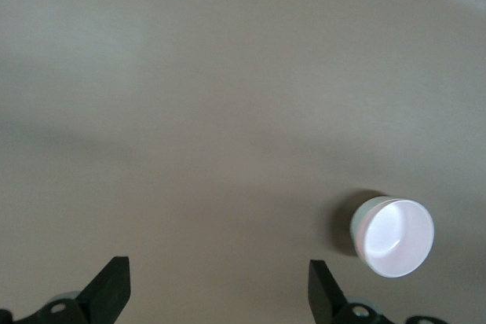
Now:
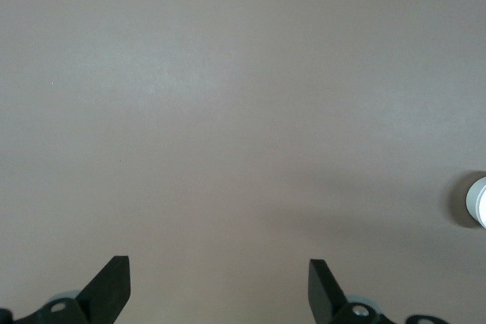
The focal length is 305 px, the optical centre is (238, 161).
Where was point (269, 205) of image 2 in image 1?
[102, 218]
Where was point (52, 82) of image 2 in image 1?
out of view
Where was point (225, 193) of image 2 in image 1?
[41, 200]
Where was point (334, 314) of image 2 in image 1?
on the gripper
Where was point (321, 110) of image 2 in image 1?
[174, 96]
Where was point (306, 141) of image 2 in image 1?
[152, 136]
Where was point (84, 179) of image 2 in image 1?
out of view
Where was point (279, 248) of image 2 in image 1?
hidden
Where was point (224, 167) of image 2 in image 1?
[38, 164]
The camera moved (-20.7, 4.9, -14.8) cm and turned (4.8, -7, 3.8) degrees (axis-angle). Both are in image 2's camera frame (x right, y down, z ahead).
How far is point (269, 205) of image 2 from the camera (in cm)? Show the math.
In image 1: (102, 218)
Lens distortion: small
With the camera's turn undone = (102, 218) rotated by (-4.8, 7, -3.8) degrees = (147, 249)
Parallax in x = 147 - 269 = -122 px
Pixels from centre = 147 - 238 = -91 px
Depth = (focal length · move right - pixels from centre · move ahead) / parallax = (305 · (-20.7) - (-91) · (-14.8)) / (-122) = (-6313.5 - 1346.8) / (-122) = -7660.3 / (-122) = 62.8 cm
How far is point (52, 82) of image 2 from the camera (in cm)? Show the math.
In image 1: out of view, so can't triangulate
Estimated depth ≈ 61.7 cm
